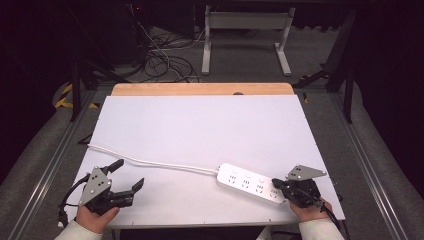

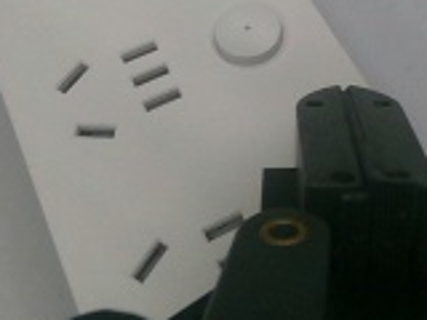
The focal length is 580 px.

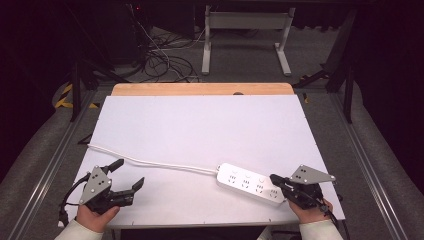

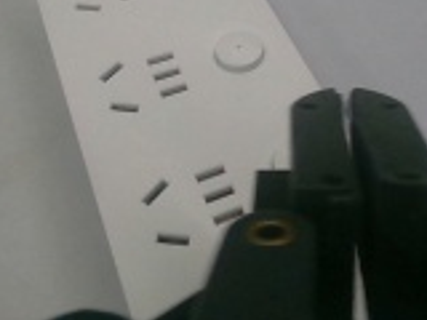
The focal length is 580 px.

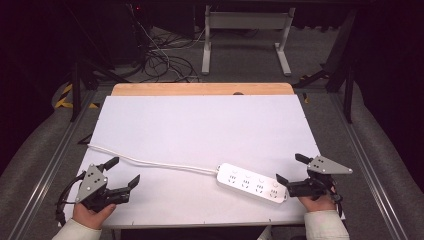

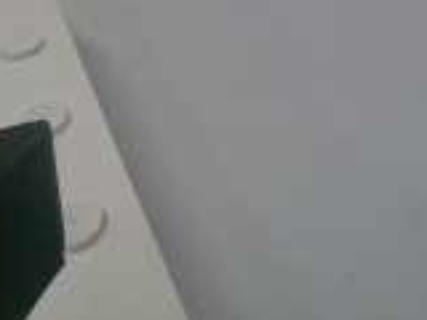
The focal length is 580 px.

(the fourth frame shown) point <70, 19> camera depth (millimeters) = 181
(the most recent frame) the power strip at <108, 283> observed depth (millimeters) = 142
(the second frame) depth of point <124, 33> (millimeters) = 125
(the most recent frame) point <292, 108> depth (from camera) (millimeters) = 221
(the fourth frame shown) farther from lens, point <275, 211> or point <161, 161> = point <161, 161>
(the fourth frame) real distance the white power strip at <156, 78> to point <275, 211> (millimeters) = 102
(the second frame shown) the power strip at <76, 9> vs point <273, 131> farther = power strip at <76, 9>
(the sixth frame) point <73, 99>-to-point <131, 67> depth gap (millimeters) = 58
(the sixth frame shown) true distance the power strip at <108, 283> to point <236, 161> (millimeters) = 76
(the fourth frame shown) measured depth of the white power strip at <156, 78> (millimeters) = 167
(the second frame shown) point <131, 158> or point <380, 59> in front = point <131, 158>
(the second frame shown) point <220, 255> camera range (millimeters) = 102
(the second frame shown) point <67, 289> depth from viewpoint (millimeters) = 137
